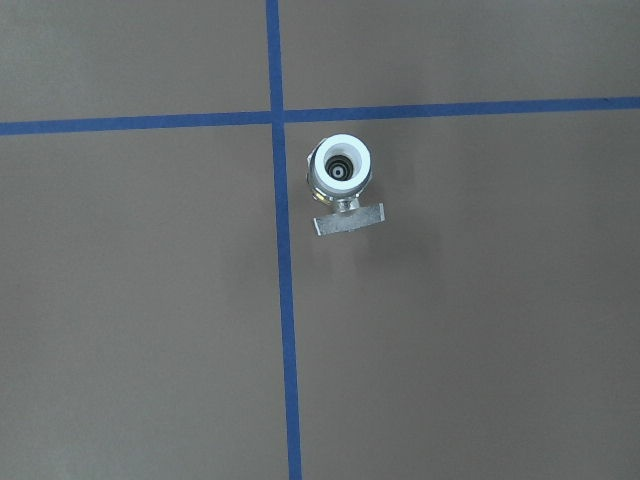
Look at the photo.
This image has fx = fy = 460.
In the real scene, point (267, 32) and point (598, 426) are separated by 16 inches, point to point.
The depth at point (145, 67) is 14 inches.
From where the picture was taken, point (122, 236) is about 14 inches away.
Measured in 3D, the distance from point (435, 276) to point (118, 278) is 10 inches.
